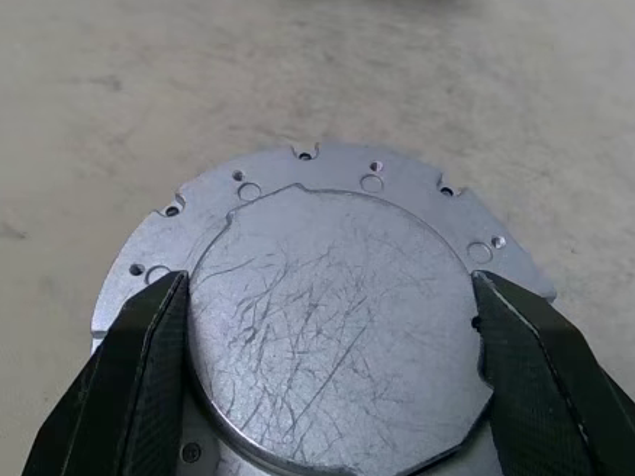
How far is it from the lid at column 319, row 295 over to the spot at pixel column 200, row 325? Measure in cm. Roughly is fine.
2
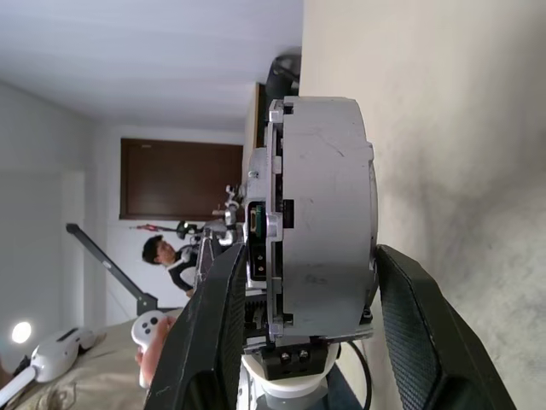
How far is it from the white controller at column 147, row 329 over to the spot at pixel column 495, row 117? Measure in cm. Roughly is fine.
46
